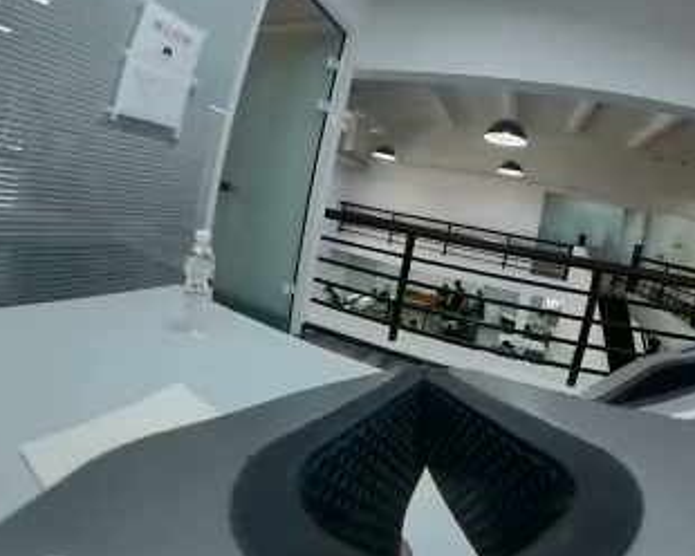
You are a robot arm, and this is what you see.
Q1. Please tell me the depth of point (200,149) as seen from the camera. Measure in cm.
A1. 154.8 centimeters

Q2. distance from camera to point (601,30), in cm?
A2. 140.7 centimeters

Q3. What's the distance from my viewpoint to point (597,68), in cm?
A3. 149.0 centimeters

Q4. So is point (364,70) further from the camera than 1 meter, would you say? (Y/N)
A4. Y

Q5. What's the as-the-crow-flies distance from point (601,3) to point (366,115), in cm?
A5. 354.1 centimeters

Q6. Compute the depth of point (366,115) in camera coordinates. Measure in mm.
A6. 4546 millimeters

